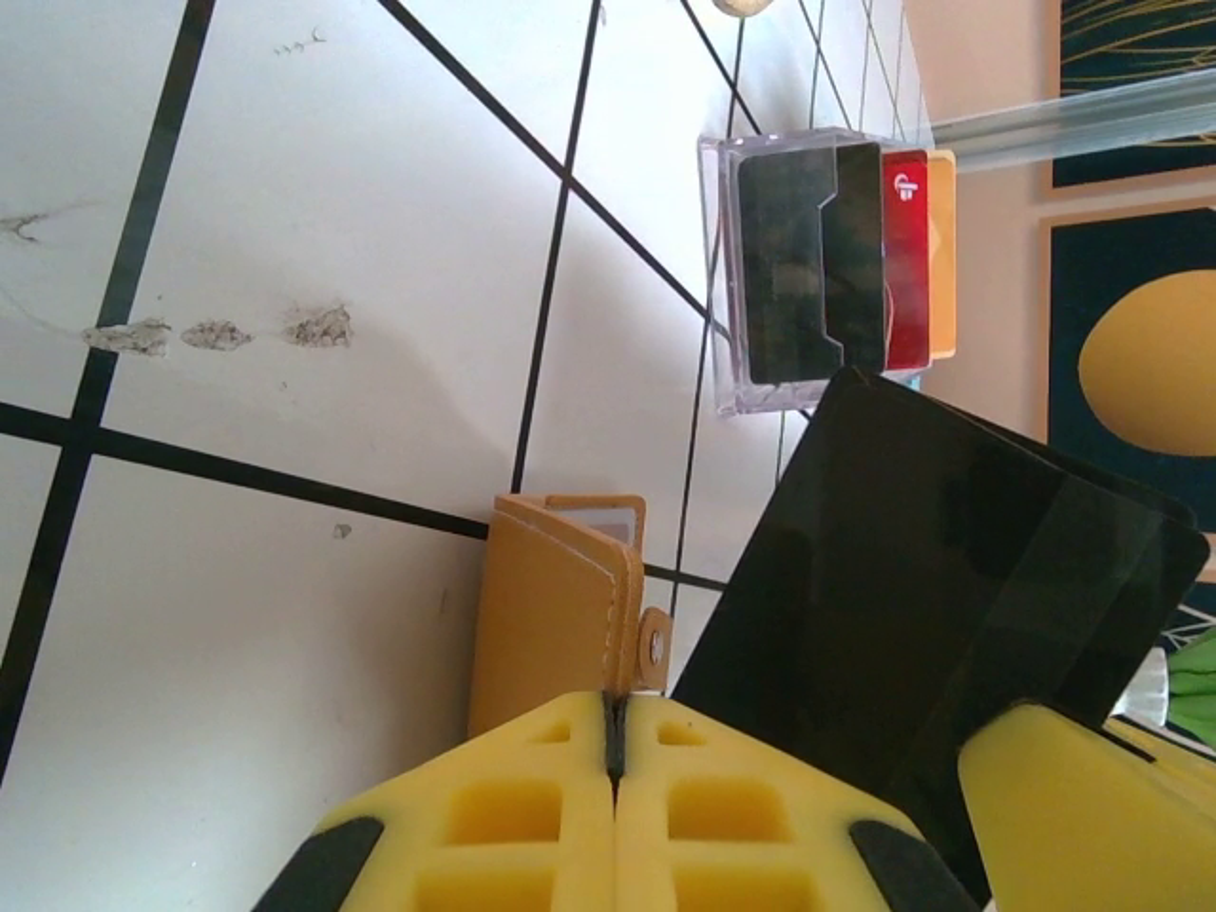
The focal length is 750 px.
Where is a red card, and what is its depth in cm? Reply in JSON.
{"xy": [905, 170], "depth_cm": 31.2}
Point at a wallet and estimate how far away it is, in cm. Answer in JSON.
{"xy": [534, 637], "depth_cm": 13.8}
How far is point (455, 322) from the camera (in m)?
0.171
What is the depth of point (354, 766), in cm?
14.8
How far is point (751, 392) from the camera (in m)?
0.307
